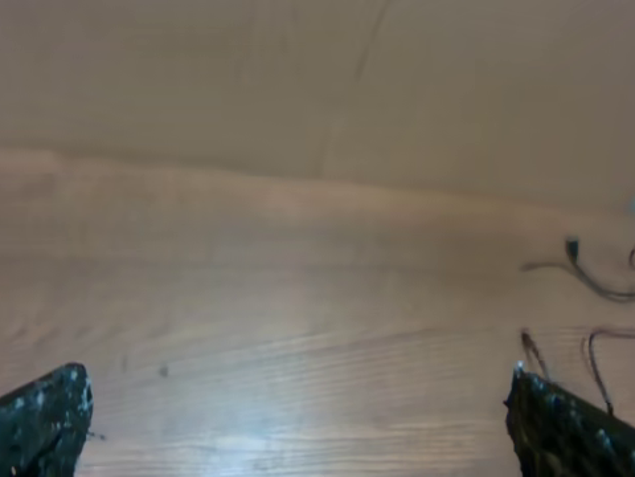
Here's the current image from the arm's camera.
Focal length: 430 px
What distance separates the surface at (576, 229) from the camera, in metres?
0.818 metres
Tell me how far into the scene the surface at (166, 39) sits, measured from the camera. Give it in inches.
18.8 inches
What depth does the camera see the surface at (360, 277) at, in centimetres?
60.7 centimetres
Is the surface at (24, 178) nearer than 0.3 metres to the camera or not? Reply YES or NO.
NO
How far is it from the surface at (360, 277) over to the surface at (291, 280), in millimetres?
101 millimetres
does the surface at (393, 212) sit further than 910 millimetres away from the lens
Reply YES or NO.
NO
